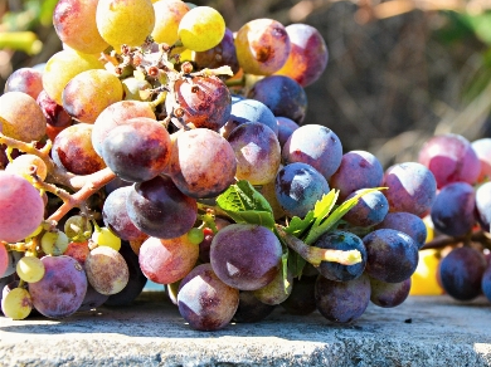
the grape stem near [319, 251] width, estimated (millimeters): 5
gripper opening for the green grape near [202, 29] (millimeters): 13
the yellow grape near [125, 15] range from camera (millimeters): 313
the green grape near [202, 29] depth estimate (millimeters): 323
